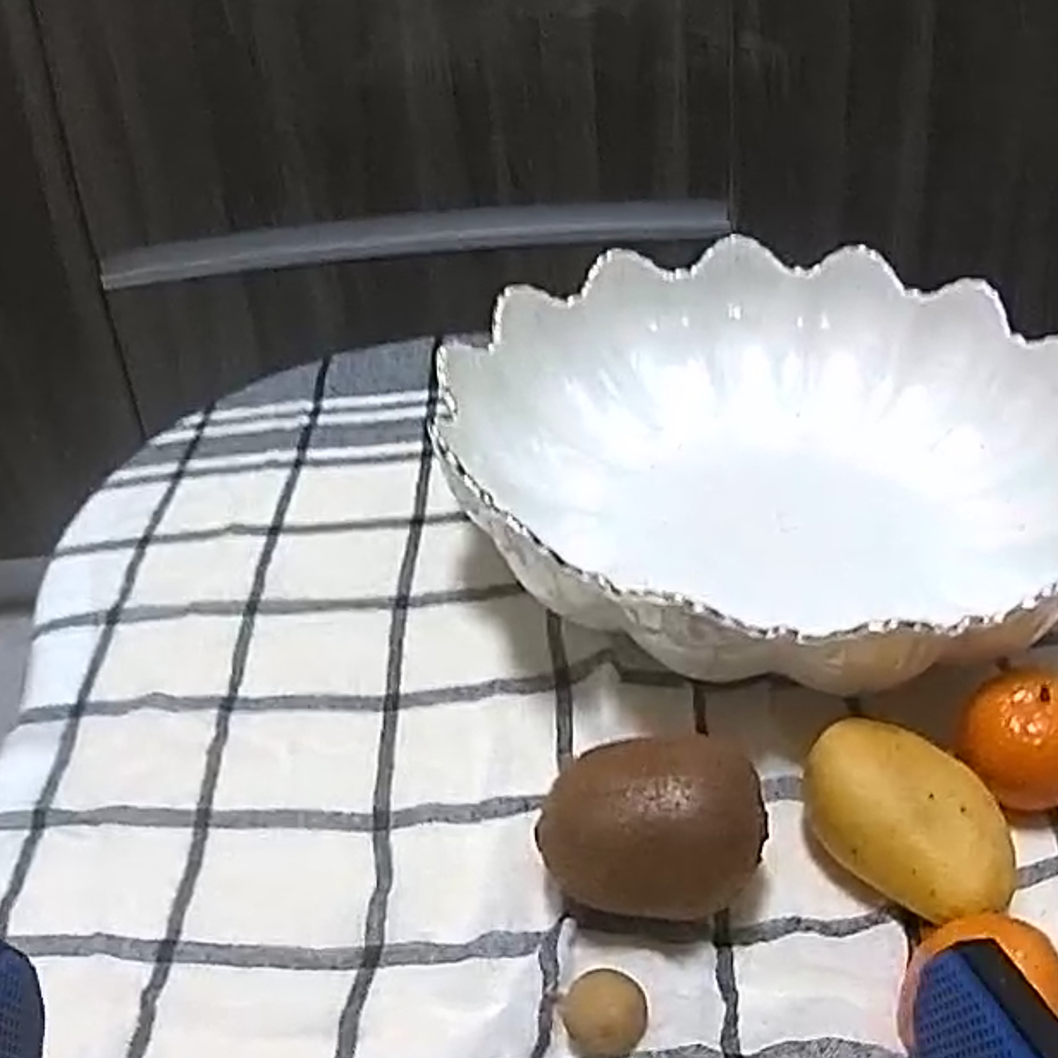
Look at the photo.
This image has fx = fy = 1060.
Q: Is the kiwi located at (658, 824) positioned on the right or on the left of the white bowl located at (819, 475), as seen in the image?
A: Left
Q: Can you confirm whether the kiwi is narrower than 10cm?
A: Yes
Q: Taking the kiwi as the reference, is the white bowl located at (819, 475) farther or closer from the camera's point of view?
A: Farther
